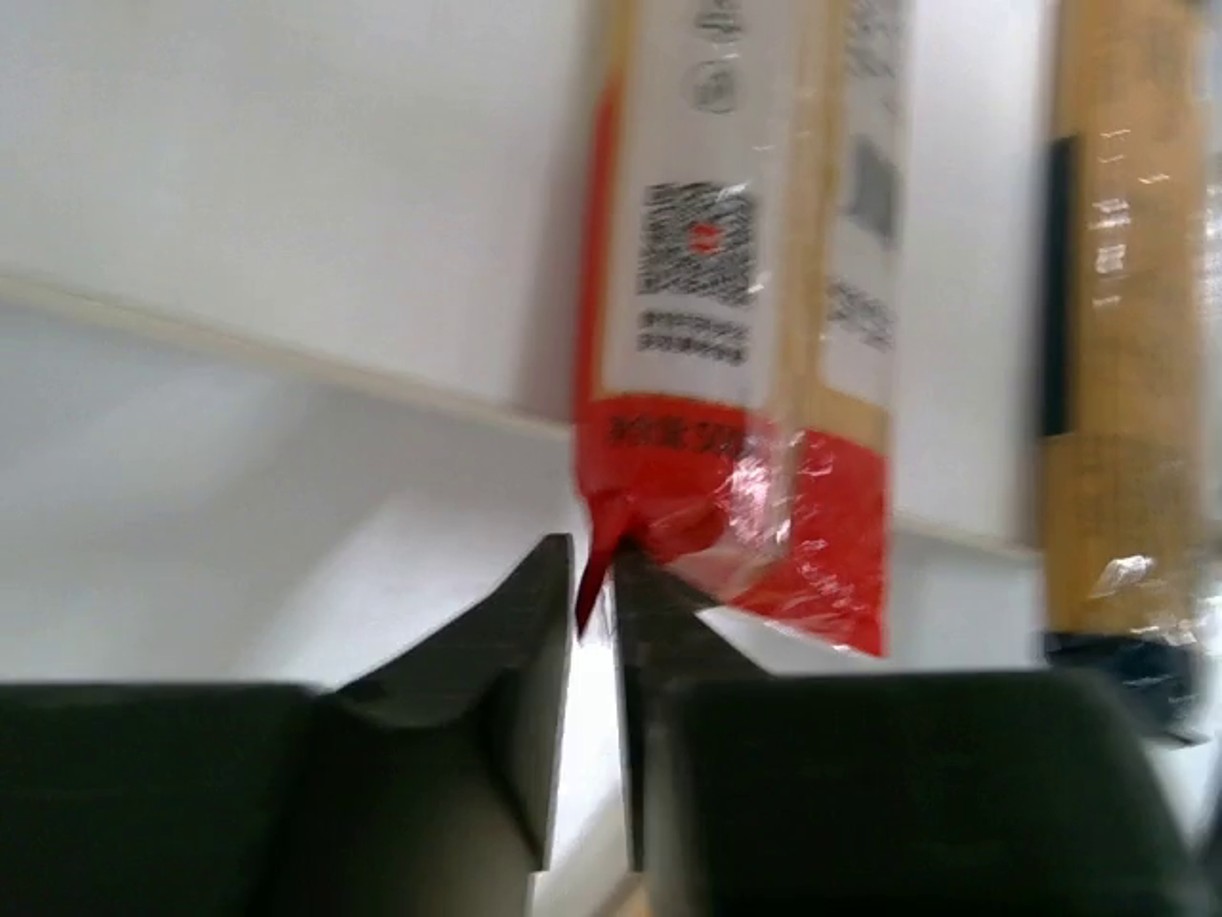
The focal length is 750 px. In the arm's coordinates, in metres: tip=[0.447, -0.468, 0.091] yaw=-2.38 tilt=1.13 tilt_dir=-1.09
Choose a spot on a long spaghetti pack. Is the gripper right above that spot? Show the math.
Long spaghetti pack: at (745, 228)
Going straight down, the gripper lands at: (587, 550)
Offset right in the picture ≈ 0.011 m
Offset up in the picture ≈ 0.055 m
Picture right, in the arm's axes = (cos(yaw), sin(yaw)) = (cos(-2.38), sin(-2.38)) = (-0.724, -0.690)
Picture up, in the arm's axes = (-sin(yaw), cos(yaw)) = (0.690, -0.724)
Move = offset right · picture right + offset up · picture up = 0.011 · (-0.724, -0.690) + 0.055 · (0.690, -0.724) = (0.030, -0.047) m
Target = tip + move = (0.447, -0.468) + (0.030, -0.047) = (0.477, -0.515) m
Length of the move = √(0.030² + (-0.047)²) = 0.056 m
Lined up (within 0.02 m)? 0.056 ≥ 0.02, so no
